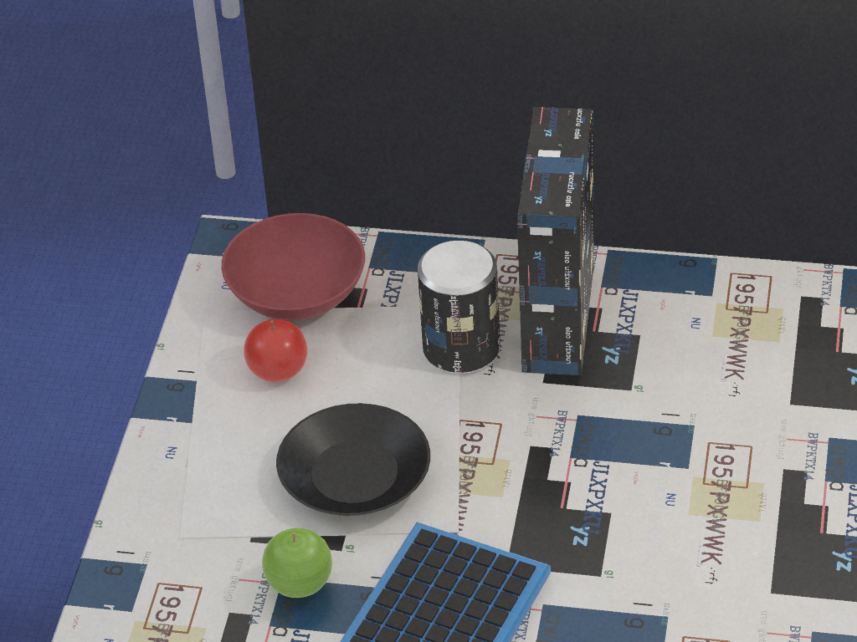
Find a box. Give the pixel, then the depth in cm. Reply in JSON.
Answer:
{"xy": [556, 240], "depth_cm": 237.5}

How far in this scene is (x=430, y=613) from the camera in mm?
2263

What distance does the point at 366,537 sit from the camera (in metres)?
2.355

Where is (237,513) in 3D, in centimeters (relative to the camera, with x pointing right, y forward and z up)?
(-17.3, 238.1, -17.4)

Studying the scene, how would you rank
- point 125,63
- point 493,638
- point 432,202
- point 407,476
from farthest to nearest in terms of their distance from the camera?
point 125,63, point 432,202, point 407,476, point 493,638

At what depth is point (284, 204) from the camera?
302.3 centimetres

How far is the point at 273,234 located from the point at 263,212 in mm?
1105

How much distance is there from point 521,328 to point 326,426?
20.3 centimetres

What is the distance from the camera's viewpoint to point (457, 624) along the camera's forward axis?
225.3 cm

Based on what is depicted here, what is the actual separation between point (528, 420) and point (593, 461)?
8.1 cm

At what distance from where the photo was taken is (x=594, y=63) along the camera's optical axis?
280.7cm

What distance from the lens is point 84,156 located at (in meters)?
3.818

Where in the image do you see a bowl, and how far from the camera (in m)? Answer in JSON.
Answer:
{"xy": [293, 265], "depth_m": 2.613}

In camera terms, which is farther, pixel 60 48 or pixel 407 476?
pixel 60 48

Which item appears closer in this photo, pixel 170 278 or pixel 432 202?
pixel 432 202

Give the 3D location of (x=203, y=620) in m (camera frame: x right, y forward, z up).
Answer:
(-0.195, 2.294, -0.261)

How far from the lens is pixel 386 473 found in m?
2.403

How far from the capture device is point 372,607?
7.453 ft

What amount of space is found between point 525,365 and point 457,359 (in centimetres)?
6.5
